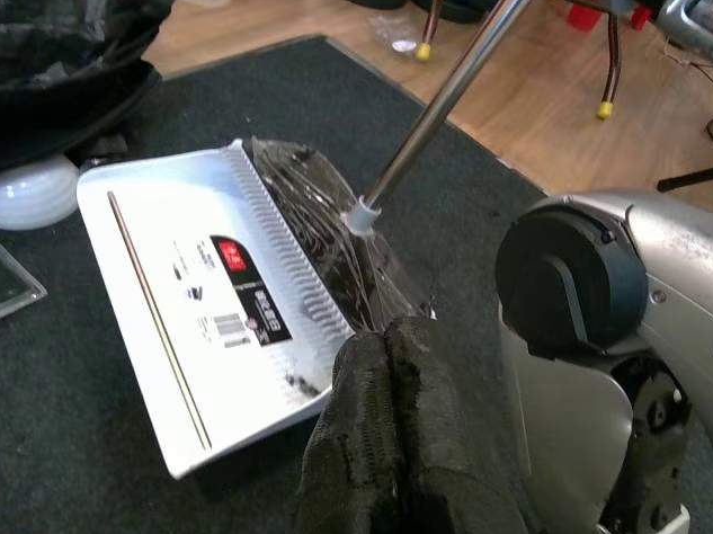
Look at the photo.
Question: camera to point 509,145 distance pls
Answer: Approximately 792 millimeters.

Question: Taking depth into account, what's the distance between point 158,488 and point 63,171?
Answer: Estimated: 310 millimeters.

Question: Compute the depth of point 63,171 in camera coordinates.
Answer: The depth is 445 millimeters.

